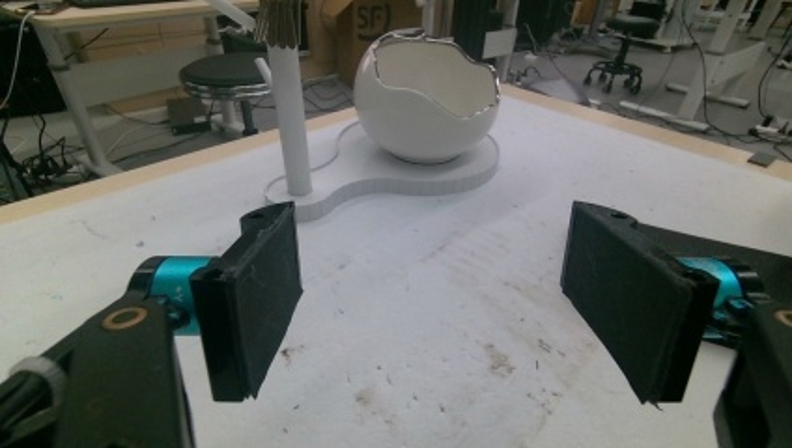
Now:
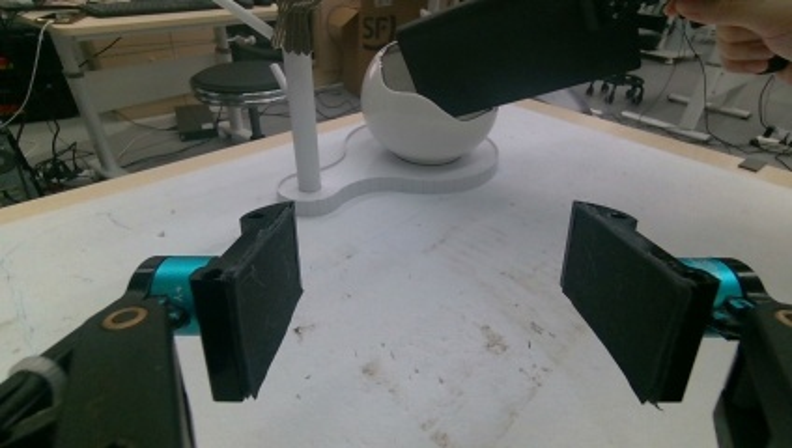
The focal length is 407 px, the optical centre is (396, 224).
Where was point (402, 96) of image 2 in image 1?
[396, 91]
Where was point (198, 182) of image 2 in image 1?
[182, 184]
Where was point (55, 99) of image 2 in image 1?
[40, 93]
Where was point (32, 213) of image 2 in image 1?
[0, 222]
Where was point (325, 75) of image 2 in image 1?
[319, 66]
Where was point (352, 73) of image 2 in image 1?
[347, 64]
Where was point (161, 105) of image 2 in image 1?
[152, 98]
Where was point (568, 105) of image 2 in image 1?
[567, 96]
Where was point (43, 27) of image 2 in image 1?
[24, 18]
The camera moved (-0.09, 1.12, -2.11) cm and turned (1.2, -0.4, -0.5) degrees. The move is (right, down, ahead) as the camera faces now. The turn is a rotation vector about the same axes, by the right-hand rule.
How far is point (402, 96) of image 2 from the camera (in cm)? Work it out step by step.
Same point in image 1: (396, 91)
Lens distortion: small
Corrected for the turn = (396, 91) rotated by (-1.2, 0.4, 0.5) degrees = (400, 100)
Parallax in y = 100 − 96 = 4 px, too small to triangulate
Depth ≈ 34.6 cm
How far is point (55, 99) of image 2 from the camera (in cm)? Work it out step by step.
Same point in image 1: (40, 93)
Lens distortion: small
Corrected for the turn = (40, 93) rotated by (-1.2, 0.4, 0.5) degrees = (48, 100)
Parallax in x = 48 − 55 = -7 px, too small to triangulate
Depth ≈ 183.5 cm
